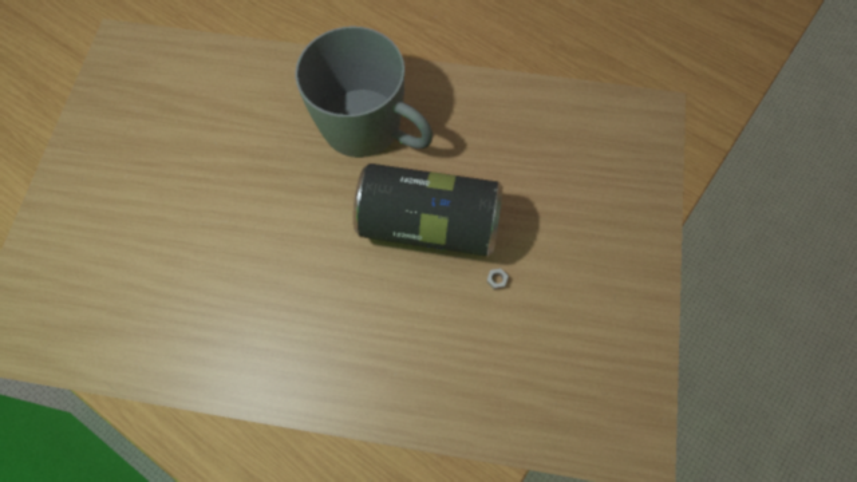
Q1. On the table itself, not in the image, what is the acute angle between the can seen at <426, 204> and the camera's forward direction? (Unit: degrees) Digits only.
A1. 78

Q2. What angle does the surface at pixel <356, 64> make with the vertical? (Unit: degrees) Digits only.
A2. 7

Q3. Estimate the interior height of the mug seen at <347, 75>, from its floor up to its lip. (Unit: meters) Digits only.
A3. 0.082

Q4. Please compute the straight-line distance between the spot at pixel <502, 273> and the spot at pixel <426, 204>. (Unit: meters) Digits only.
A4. 0.096

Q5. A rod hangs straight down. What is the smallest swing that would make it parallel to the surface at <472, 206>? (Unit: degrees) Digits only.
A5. 79

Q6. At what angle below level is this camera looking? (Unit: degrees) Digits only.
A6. 68

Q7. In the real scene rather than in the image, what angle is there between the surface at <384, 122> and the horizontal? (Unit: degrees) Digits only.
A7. 85

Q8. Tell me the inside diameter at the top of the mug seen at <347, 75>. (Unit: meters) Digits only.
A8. 0.091

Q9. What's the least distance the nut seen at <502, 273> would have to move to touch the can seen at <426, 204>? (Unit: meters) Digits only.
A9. 0.013

